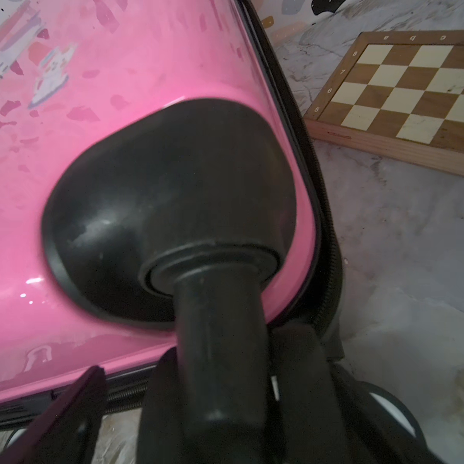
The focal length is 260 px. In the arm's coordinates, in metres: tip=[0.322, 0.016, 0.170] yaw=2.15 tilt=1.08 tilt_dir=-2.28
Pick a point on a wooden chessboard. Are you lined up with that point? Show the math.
Wooden chessboard: at (432, 92)
Going straight down, the gripper lands at: (217, 379)
Gap right in the image ≈ 0.152 m
Gap up in the image ≈ 0.208 m
Image right, in the arm's axes = (cos(yaw), sin(yaw)) = (cos(2.15), sin(2.15)) = (-0.547, 0.837)
Image up, in the arm's axes = (-sin(yaw), cos(yaw)) = (-0.837, -0.547)
Move = gap right · image right + gap up · image up = 0.152 · (-0.547, 0.837) + 0.208 · (-0.837, -0.547) = (-0.257, 0.013) m
New position = tip + move = (0.322, 0.016) + (-0.257, 0.013) = (0.065, 0.029) m
Length of the move = √((-0.257)² + 0.013²) = 0.257 m
Lined up (within 0.02 m)? 0.257 ≥ 0.02, so no
